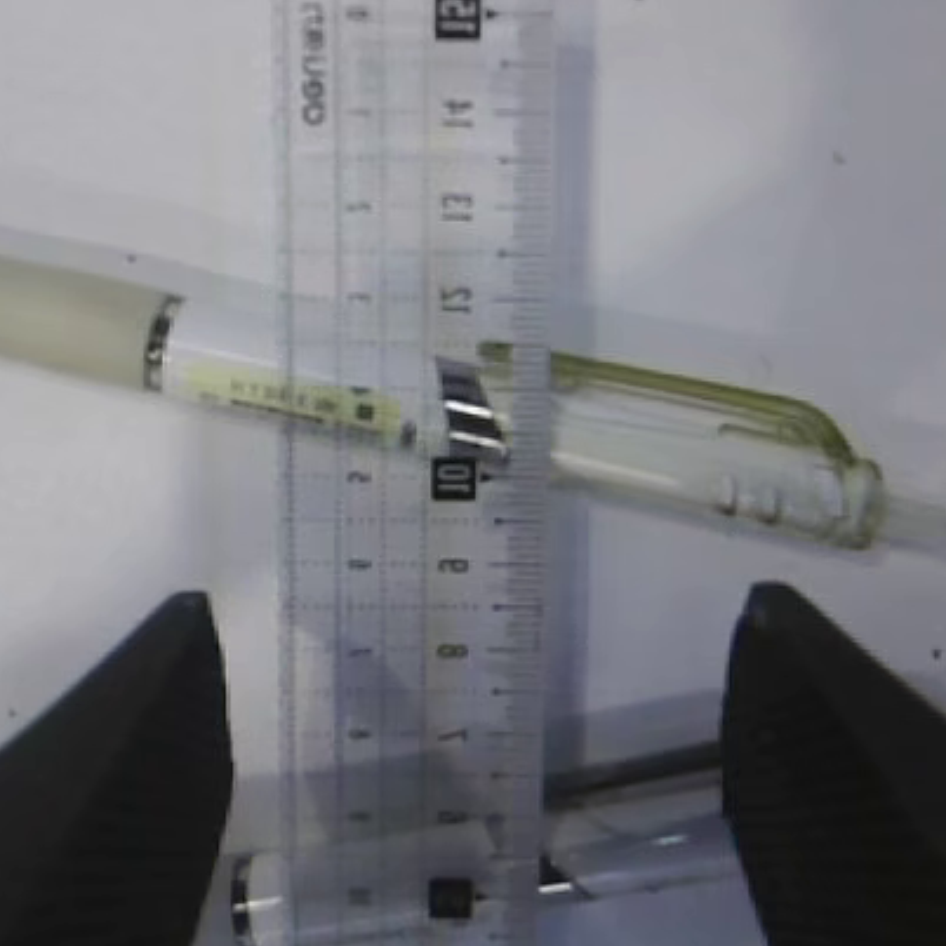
Q1. How far forward is the cream-grip pen located at 196,363, measured from the fingertips along where the gripper points, in cm?
A1. 2.1 cm.

Q2. What two moves in the plane perpendicular to the gripper's axis would put the TCP in line with the cream-grip pen located at 196,363?
A) right: 3.0 cm, down: 2.1 cm B) left: 3.0 cm, up: 2.1 cm C) right: 3.0 cm, up: 2.1 cm D) left: 3.0 cm, down: 2.1 cm
A2. B)

